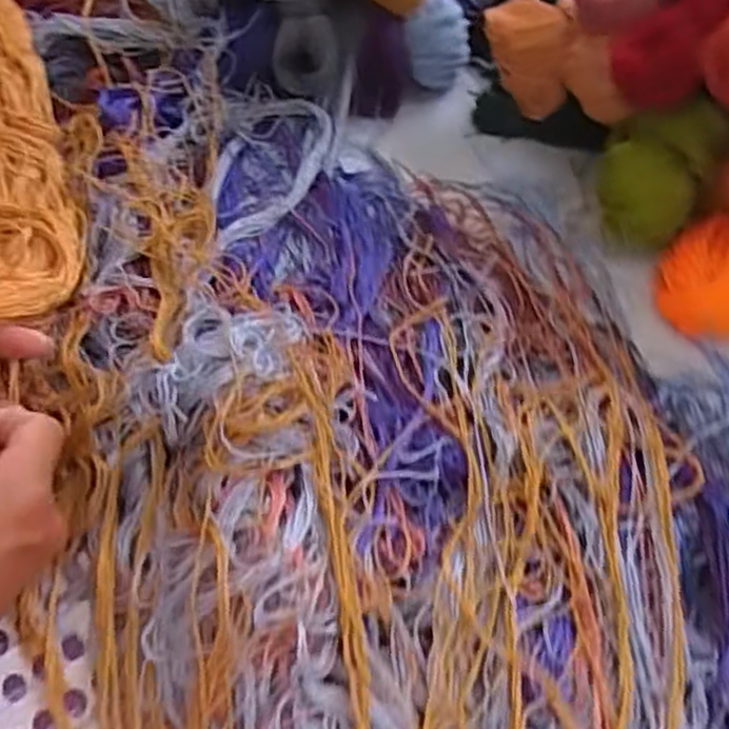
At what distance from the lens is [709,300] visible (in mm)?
452

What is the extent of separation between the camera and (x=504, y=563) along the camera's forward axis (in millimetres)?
364

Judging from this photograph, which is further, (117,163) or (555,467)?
(117,163)

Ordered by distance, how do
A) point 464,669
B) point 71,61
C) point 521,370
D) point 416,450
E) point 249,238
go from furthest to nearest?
point 71,61 > point 249,238 > point 521,370 > point 416,450 > point 464,669

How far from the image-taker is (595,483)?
1.266 ft

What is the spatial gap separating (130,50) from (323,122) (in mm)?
173

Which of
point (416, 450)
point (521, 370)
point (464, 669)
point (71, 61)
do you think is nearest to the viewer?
point (464, 669)

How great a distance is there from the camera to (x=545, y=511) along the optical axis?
1.244 ft

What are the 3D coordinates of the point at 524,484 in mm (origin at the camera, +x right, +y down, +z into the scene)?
(78, 55, 382)

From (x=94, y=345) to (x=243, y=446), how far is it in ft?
0.45

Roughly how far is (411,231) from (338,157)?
0.08 m

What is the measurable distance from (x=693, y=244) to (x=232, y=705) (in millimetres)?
359

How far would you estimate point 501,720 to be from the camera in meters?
0.33

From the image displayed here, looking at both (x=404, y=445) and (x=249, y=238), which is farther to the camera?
(x=249, y=238)

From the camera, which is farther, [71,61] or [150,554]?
[71,61]

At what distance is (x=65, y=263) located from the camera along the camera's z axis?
44.7 cm

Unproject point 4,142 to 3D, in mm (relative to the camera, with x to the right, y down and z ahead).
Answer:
(-235, -149, 509)

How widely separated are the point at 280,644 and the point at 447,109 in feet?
1.31

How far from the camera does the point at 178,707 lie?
0.34m

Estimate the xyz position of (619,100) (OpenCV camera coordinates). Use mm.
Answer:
(161, -167, 466)

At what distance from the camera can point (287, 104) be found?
542 mm

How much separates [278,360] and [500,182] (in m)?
0.24

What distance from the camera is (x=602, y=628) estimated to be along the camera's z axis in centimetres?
35.3
